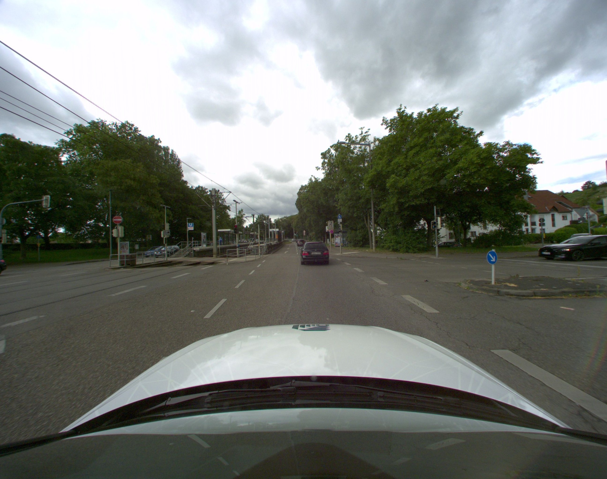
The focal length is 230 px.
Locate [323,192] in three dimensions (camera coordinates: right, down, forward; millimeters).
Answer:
(2554, -7444, 37179)

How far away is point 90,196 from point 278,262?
121 feet

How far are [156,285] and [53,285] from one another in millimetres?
4165

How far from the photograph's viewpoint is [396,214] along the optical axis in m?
19.6

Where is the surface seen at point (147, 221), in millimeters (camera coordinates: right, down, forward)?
(-26799, -2761, 38002)

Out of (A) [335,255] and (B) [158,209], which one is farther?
(B) [158,209]

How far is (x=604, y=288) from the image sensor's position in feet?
19.2

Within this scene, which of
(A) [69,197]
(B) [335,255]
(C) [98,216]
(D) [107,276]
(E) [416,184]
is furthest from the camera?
(C) [98,216]

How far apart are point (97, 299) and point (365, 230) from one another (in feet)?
87.6

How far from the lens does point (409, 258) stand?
16981mm

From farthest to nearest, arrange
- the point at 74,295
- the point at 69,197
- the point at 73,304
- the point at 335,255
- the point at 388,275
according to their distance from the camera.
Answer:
1. the point at 69,197
2. the point at 335,255
3. the point at 388,275
4. the point at 74,295
5. the point at 73,304

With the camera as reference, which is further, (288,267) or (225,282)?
(288,267)

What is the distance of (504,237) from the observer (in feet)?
71.3

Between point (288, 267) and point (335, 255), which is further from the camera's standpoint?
point (335, 255)

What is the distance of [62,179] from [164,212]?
14.3m

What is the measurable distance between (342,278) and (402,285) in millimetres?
2358

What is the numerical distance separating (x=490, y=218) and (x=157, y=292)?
21619 millimetres

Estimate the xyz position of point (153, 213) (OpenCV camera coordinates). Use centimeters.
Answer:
(-2570, -400, 3787)

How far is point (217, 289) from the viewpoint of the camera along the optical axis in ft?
23.4

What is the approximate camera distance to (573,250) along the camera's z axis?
13.1 m

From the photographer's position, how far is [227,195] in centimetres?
2533

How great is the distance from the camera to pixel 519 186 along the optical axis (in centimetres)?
1688

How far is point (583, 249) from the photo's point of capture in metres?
13.0
